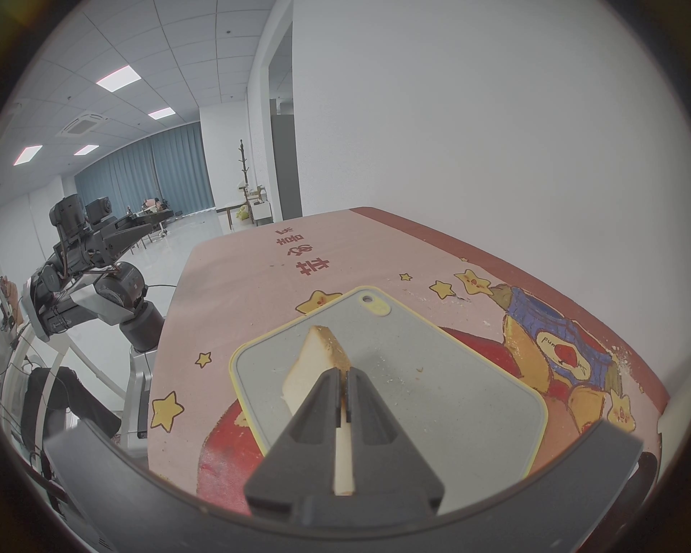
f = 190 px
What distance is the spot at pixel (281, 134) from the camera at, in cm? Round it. 209 centimetres.
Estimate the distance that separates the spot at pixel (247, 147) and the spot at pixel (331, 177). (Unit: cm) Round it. 425 centimetres.
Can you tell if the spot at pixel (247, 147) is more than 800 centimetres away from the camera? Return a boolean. False
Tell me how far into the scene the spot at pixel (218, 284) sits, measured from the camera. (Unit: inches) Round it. 11 inches.
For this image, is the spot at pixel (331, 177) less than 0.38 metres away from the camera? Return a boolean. False
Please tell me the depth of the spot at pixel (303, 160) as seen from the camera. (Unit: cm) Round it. 110 centimetres.
